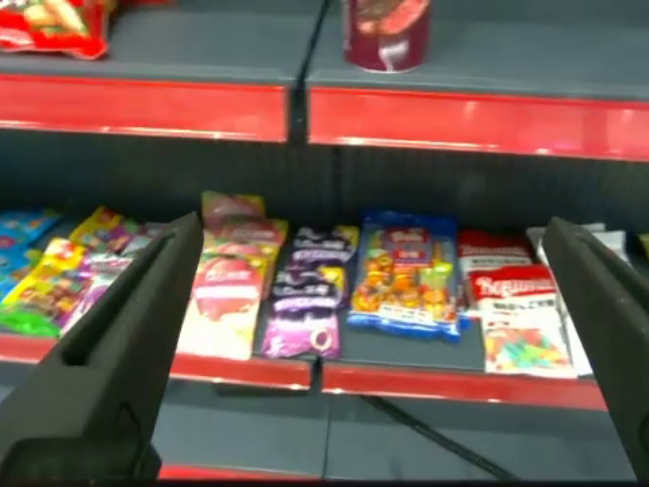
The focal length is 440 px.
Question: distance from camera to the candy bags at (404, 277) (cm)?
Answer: 66.8 centimeters.

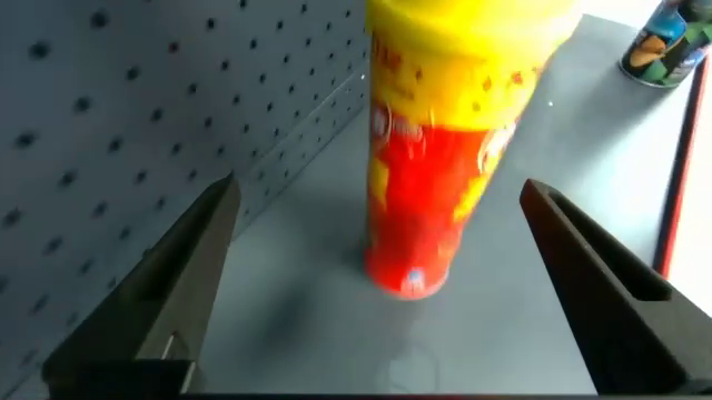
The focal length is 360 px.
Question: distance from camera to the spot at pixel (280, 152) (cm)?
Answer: 30.8 centimeters.

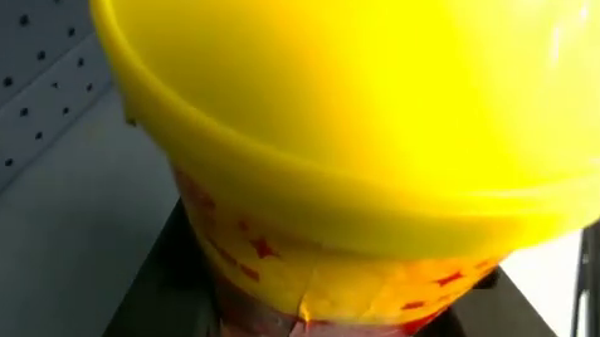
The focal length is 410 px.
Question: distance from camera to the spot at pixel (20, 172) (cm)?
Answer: 25.9 centimeters.

